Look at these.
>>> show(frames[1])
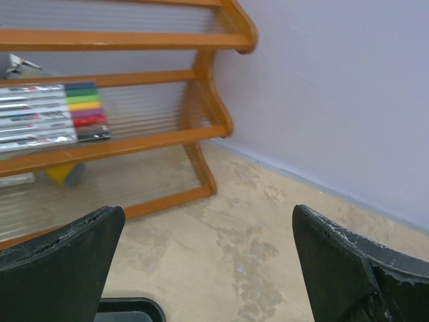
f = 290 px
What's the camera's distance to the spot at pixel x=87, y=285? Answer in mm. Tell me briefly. Roughly 111 mm from the viewpoint.
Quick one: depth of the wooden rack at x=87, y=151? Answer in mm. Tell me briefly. 364 mm, roughly.
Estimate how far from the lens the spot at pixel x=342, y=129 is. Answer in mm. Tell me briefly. About 556 mm.
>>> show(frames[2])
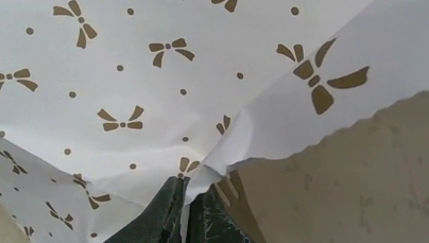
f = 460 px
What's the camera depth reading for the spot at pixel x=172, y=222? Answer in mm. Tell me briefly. Approximately 102 mm.
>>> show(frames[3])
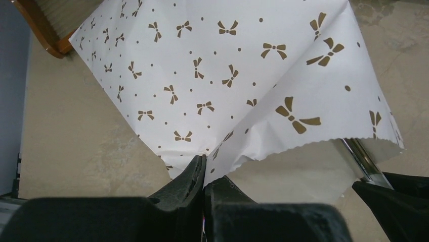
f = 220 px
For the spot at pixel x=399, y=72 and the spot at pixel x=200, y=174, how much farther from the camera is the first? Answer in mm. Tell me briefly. It's 245 mm farther away.
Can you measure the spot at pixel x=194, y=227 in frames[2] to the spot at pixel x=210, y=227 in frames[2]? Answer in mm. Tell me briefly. Best guess: 5 mm.
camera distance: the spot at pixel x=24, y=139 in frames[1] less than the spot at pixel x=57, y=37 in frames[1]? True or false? false
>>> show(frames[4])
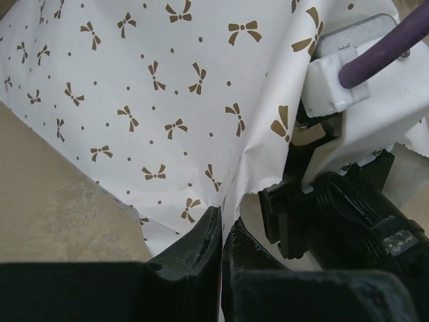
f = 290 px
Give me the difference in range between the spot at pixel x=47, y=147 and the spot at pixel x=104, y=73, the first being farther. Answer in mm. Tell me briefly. 165 mm more distance.
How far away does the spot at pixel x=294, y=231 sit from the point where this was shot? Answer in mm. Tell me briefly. Approximately 176 mm.
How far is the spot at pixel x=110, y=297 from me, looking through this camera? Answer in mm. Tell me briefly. 31 mm, roughly.
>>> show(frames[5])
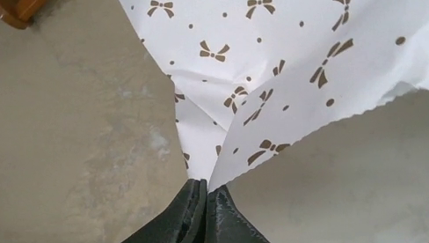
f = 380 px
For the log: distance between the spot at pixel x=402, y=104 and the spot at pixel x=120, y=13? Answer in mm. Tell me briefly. 290 mm
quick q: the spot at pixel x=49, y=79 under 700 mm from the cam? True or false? true
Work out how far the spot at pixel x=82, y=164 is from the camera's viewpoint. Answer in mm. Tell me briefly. The depth is 412 mm.
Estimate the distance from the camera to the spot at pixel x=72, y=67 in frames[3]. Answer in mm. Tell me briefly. I'd say 382 mm.
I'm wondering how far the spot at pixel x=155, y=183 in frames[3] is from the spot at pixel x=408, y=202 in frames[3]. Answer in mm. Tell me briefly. 340 mm or so.
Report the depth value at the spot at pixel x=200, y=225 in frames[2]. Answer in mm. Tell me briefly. About 101 mm.
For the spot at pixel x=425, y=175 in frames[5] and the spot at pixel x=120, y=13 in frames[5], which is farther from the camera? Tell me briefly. I'd go with the spot at pixel x=120, y=13 in frames[5].
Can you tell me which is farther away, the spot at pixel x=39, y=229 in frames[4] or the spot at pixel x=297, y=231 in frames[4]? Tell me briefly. The spot at pixel x=39, y=229 in frames[4] is more distant.
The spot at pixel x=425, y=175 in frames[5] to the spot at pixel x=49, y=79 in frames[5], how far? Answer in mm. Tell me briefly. 390 mm or so.
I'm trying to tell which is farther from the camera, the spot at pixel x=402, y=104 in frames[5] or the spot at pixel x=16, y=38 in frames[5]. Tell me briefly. The spot at pixel x=16, y=38 in frames[5] is further away.
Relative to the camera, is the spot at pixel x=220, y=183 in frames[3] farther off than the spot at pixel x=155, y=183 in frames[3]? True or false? false
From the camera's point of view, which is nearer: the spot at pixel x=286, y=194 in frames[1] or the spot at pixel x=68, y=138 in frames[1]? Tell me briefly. The spot at pixel x=68, y=138 in frames[1] is in front.
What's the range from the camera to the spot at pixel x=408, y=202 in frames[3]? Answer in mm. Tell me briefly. It's 195 mm away.
